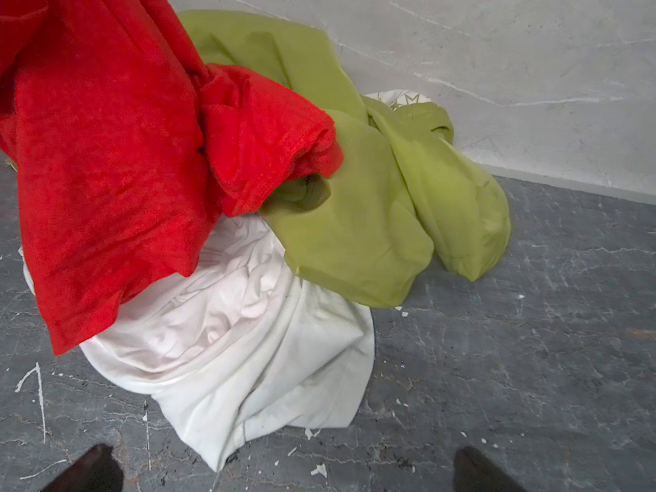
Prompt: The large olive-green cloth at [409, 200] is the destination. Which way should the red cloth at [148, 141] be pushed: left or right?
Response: right

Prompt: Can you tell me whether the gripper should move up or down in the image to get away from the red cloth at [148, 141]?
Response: down

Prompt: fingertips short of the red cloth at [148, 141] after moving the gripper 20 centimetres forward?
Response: No.

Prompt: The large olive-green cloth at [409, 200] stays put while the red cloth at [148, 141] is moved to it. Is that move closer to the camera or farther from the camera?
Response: farther

